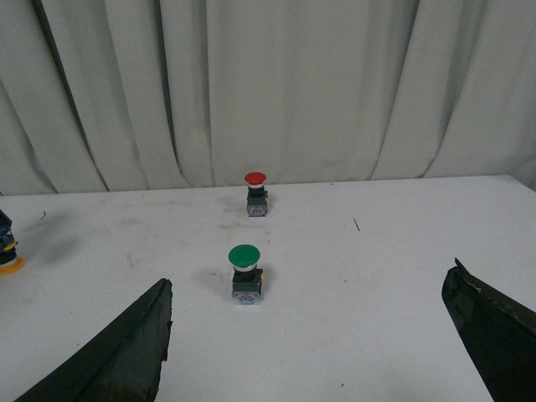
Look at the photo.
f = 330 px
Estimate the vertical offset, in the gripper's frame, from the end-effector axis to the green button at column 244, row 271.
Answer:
19.6 centimetres down
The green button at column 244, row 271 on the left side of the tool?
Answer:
yes
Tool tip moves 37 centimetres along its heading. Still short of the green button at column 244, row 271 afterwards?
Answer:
no
